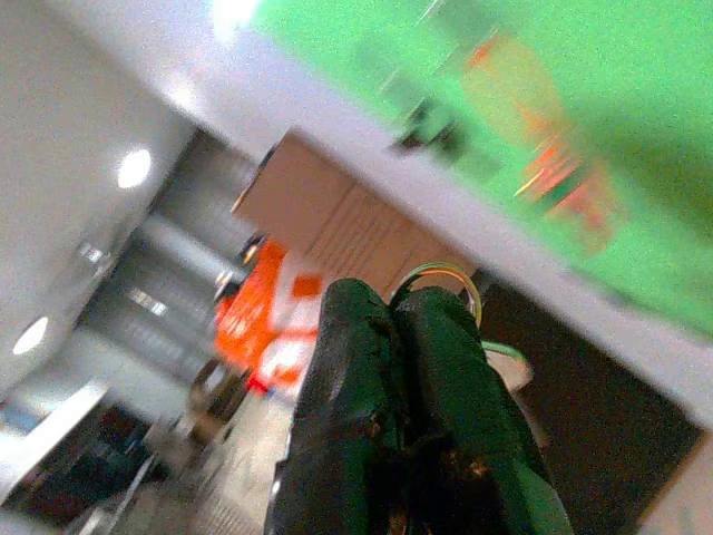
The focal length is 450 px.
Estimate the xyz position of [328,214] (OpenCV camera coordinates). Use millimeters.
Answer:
(-48, -80, 747)

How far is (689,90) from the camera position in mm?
124

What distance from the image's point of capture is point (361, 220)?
29.48 inches

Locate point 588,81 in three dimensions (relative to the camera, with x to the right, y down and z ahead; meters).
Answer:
(0.076, -0.060, 0.147)

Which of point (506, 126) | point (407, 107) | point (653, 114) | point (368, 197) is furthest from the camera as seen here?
point (368, 197)

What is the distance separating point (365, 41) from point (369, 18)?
0.03 meters

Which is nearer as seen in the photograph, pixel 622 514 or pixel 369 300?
pixel 369 300

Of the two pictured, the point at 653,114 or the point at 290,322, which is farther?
the point at 290,322

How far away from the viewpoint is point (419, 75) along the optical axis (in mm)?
230

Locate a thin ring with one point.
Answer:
[442,275]

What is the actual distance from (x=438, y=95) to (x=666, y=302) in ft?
0.71

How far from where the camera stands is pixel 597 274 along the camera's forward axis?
0.35m

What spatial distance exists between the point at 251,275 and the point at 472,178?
61.7 centimetres

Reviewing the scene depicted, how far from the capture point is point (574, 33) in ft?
0.44

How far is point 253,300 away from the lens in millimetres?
871

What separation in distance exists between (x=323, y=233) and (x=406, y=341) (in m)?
0.68

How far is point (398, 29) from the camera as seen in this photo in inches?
7.88

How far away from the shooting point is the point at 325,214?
748 mm
